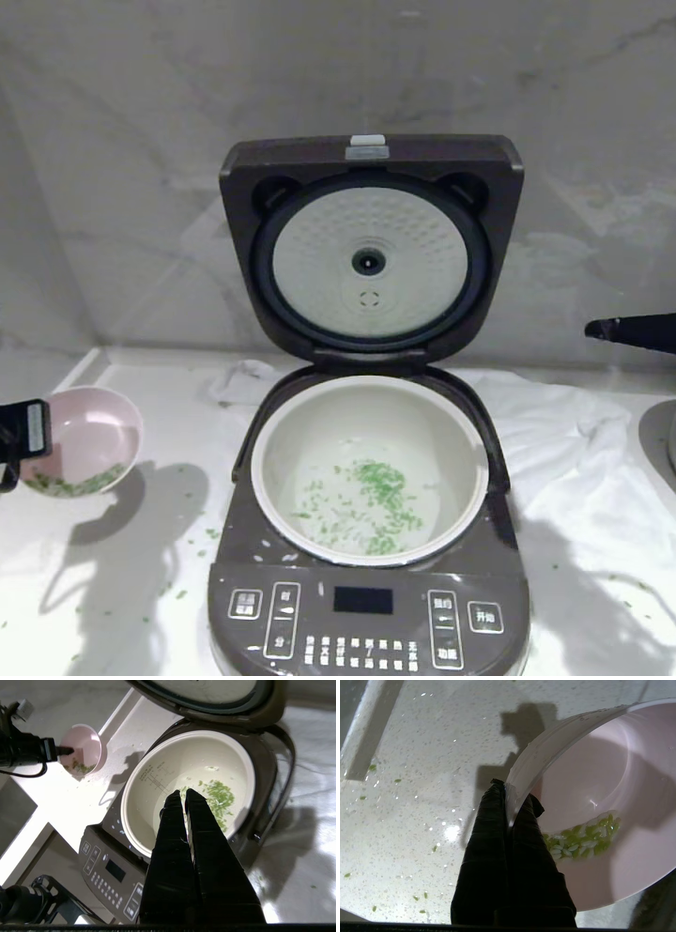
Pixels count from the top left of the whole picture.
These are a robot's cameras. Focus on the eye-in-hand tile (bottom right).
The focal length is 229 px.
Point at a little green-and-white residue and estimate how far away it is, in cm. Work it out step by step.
Pixel: (582, 841)
Edge pixels: (580, 824), (591, 856)
Apparent span = sqrt((591 - 580)**2 + (856 - 824)**2) = 34 px
Physical span ~ 2.5 cm
Distance = focal length * physical span / apparent span = 229 * 2.5 / 34 = 16.8 cm
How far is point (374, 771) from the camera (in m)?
0.308
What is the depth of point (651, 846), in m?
0.155
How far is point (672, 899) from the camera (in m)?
0.261
